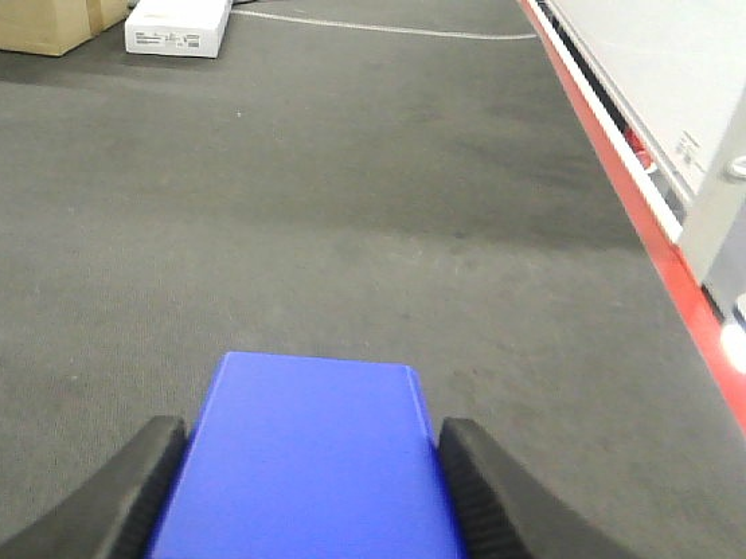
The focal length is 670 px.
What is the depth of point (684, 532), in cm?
39.9
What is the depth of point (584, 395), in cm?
48.7
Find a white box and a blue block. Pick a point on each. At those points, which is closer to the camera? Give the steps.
White box: at (168, 27), depth ≈ 101.7 cm
Blue block: at (308, 530), depth ≈ 9.5 cm
Compare the depths: 9.5 < 101.7
Closer to the camera: blue block
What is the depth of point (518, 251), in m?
0.643
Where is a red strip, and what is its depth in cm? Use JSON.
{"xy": [687, 296], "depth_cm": 59.8}
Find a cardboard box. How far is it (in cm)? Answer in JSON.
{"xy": [51, 27], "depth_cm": 97.9}
